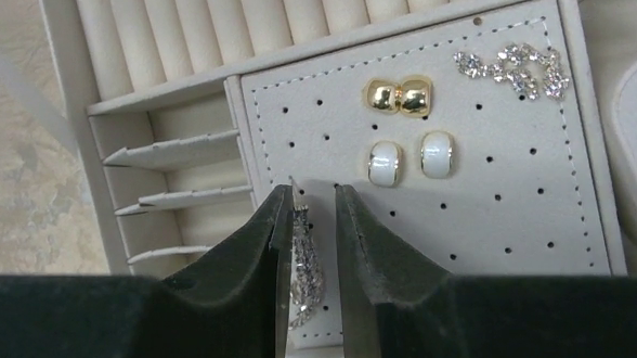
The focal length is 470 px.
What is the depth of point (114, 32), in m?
0.182
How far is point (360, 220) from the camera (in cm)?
11.0
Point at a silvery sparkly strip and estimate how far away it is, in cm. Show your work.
Position in the image: (509, 71)
Edges: (454, 56), (570, 80)
Size in pixels = √((570 − 454)² + (80 − 56)²) = 118 px
True size ≈ 3.3 cm
Depth = focal length × true size / size in pixels = 470 × 3.3 / 118 = 13.1 cm
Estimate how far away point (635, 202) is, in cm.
12.7
